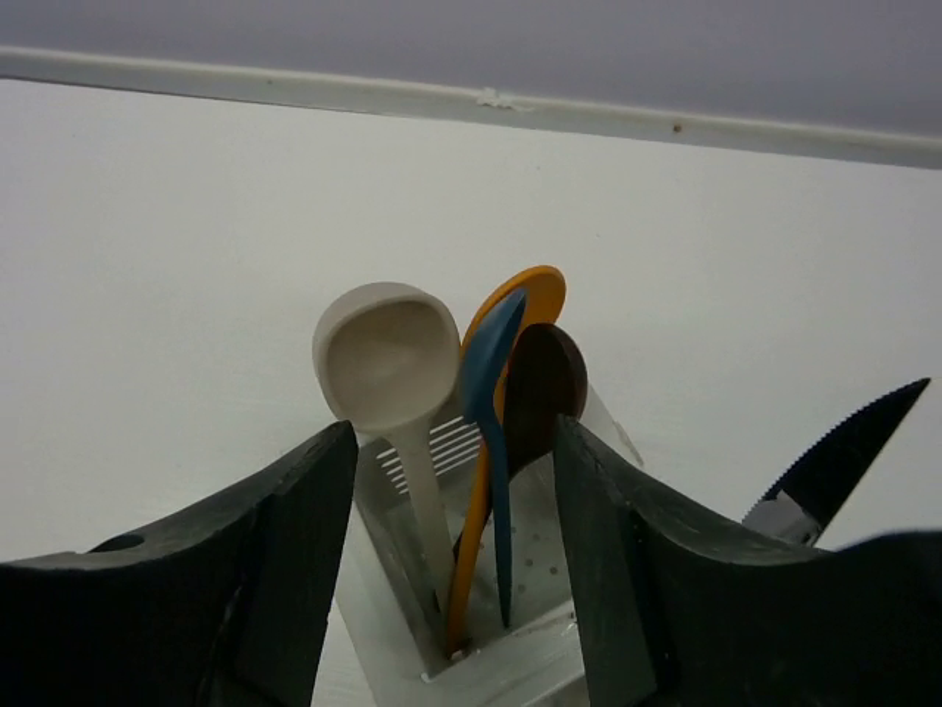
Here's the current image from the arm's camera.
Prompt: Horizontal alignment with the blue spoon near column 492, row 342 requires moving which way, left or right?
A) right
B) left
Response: A

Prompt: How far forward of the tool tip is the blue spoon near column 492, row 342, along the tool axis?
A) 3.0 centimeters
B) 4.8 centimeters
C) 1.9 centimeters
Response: A

